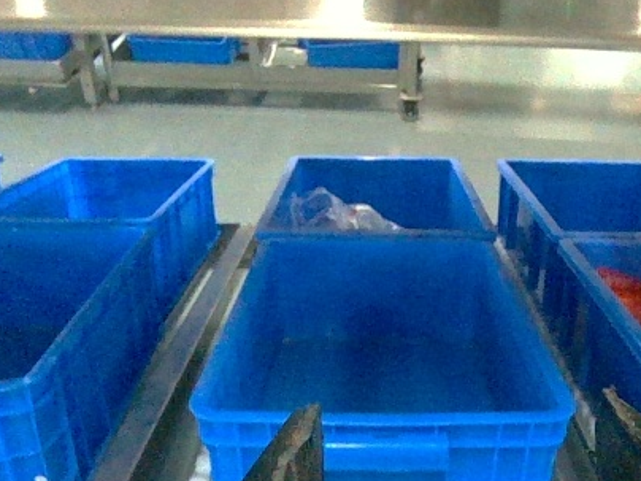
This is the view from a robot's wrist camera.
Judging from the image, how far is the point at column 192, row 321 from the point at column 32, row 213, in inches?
16.5
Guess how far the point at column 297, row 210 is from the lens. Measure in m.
1.156
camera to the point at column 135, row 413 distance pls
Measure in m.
0.761
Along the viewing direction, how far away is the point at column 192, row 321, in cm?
99.3
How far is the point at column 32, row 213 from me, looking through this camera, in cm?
121.1
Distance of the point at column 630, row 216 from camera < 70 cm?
no
